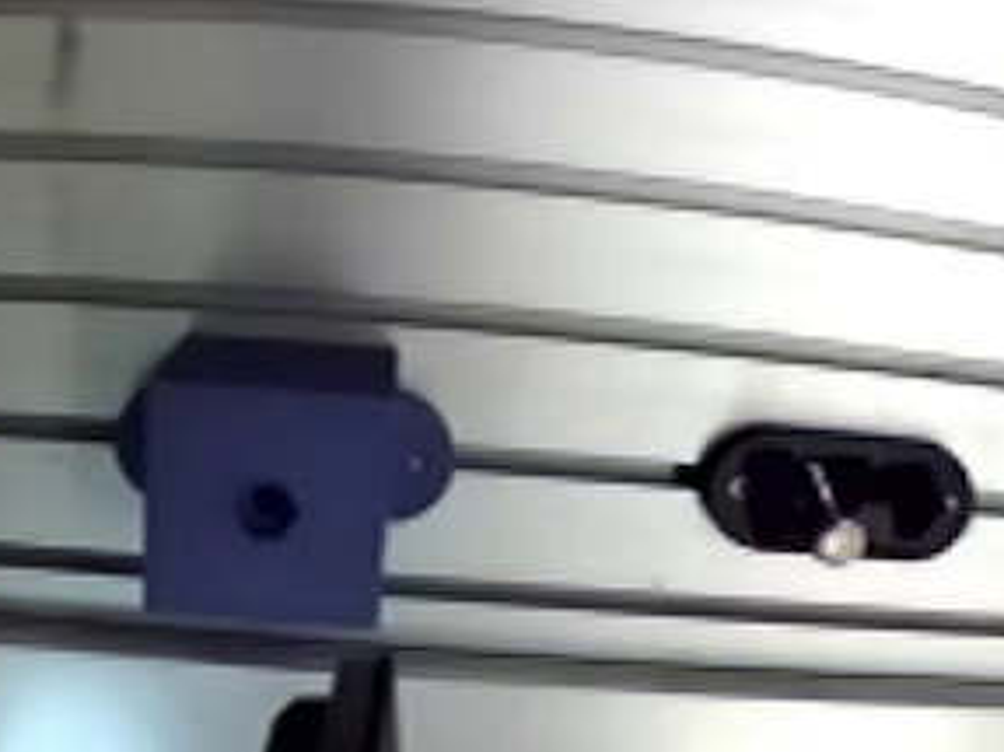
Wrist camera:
blue block visible: Yes
black holder position in the image: (925, 494)
